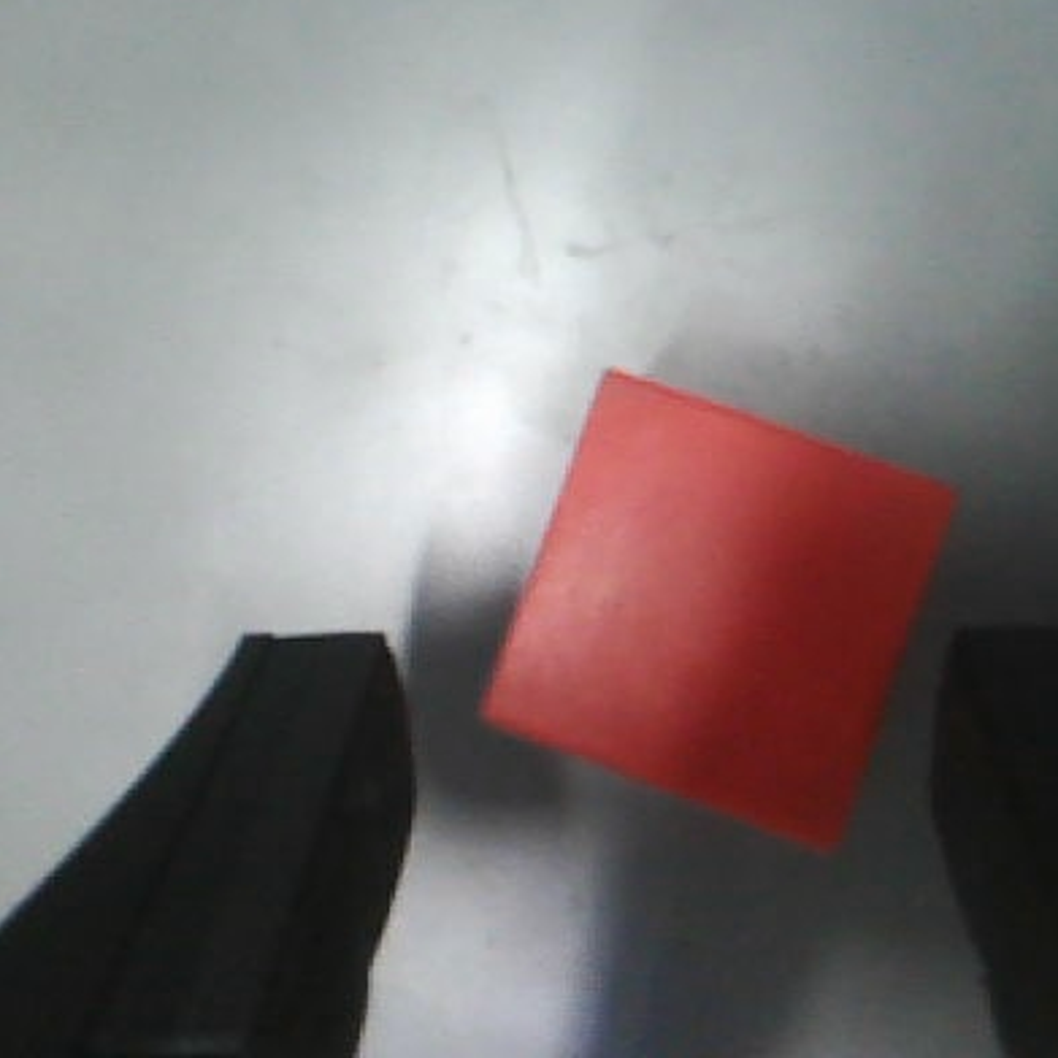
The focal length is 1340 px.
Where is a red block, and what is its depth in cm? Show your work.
Pixel: (726, 607)
Edge pixels: (654, 787), (784, 428)
Apparent span = sqrt((784 - 654)^2 + (787 - 428)^2) = 382 px
Actual span: about 3.5 cm
Depth = focal length * actual span / apparent span = 1340 * 3.5 / 382 = 12.3 cm
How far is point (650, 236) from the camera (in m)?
0.164
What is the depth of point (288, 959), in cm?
7.8
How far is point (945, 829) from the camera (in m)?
0.111
